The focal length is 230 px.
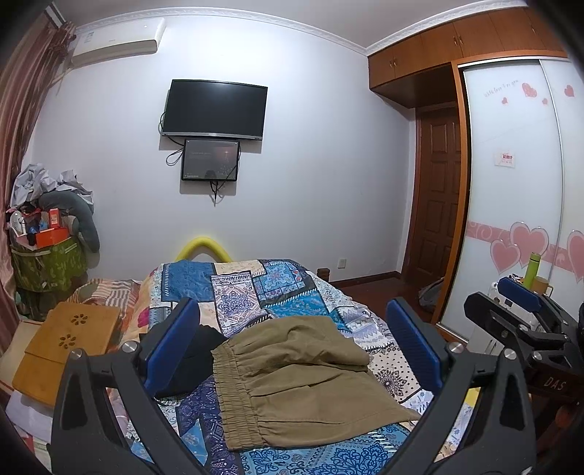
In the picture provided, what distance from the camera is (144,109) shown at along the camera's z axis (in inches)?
45.34

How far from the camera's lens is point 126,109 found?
1087mm

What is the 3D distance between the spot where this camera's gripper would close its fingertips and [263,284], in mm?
776

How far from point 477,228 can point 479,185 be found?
0.902ft

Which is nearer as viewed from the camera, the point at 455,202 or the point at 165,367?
the point at 165,367

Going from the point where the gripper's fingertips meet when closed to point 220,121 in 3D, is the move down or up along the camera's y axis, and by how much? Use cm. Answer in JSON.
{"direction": "up", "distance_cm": 81.7}

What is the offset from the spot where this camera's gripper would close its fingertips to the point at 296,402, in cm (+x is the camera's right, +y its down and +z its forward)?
(0.5, 22.8, 15.4)

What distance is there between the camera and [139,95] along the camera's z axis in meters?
1.099

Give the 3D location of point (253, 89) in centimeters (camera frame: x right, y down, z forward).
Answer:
(-29.1, -106.9, 137.3)

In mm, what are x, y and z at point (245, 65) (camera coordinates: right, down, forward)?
(-372, -1324, 1353)

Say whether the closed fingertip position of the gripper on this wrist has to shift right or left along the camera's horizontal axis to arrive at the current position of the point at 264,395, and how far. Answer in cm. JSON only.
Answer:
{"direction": "left", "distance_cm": 4.5}

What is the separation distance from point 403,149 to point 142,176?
252.6 cm

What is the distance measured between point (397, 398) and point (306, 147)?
1733mm

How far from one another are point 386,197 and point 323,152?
0.887 meters

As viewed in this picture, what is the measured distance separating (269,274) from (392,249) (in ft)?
6.415

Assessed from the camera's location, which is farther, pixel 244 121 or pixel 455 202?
pixel 455 202

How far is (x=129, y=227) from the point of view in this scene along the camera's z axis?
4.260ft

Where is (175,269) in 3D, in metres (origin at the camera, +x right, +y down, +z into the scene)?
(-0.478, 0.136, 0.819)

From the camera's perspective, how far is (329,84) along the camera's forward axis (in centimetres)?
166.2

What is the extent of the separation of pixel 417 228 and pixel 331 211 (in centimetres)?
108.5

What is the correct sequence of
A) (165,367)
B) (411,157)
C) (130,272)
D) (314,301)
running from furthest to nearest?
1. (411,157)
2. (130,272)
3. (314,301)
4. (165,367)

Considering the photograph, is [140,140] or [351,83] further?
[351,83]

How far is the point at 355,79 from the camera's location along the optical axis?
68.96 inches

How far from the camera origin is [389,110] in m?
1.996

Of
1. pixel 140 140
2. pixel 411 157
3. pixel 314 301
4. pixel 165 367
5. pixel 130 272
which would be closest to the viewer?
pixel 165 367

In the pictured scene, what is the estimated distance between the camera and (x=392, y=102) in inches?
78.58

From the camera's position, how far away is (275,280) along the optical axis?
0.892m
